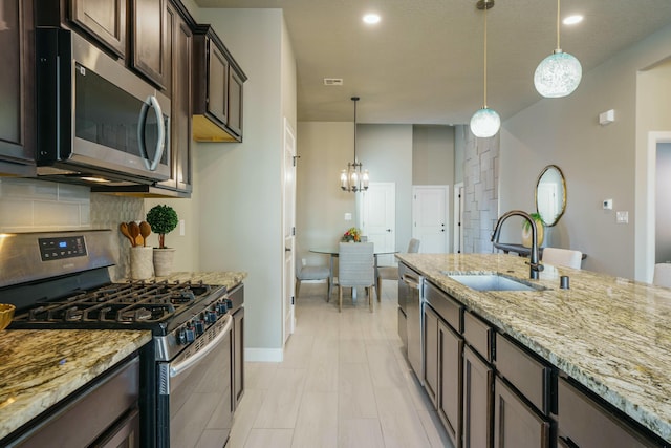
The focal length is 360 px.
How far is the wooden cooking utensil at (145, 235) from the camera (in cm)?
198.4
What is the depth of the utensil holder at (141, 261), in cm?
191.7
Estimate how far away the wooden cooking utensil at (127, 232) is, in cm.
191.8
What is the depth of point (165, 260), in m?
2.094
